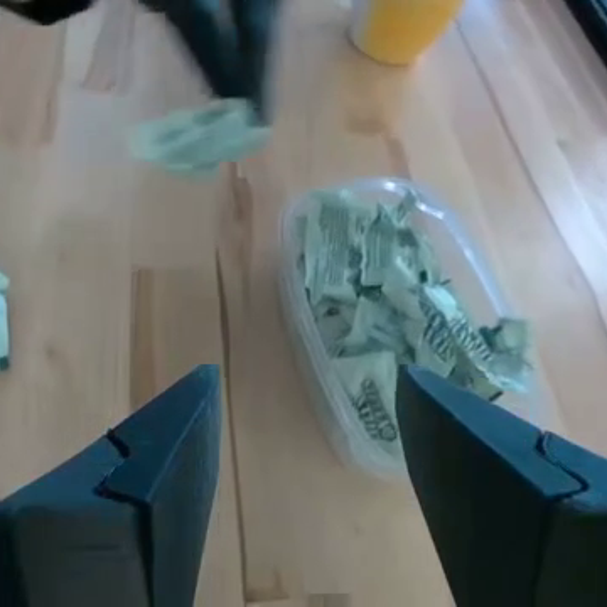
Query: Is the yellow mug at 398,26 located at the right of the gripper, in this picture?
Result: Yep.
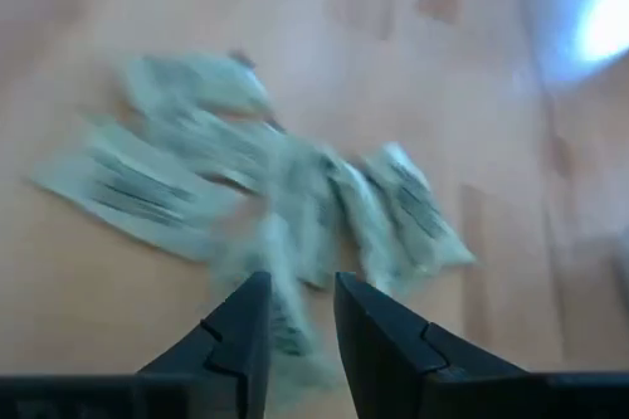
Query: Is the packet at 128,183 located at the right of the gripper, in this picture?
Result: Nope.
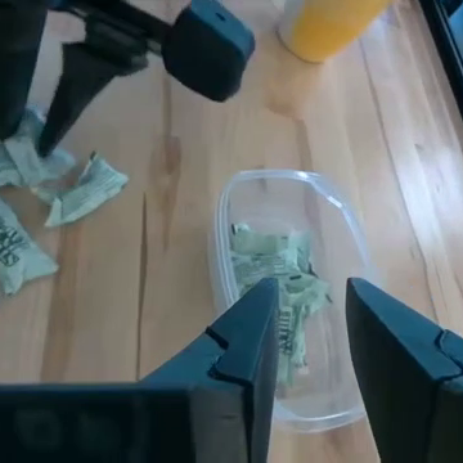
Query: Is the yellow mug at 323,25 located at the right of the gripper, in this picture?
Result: Yep.
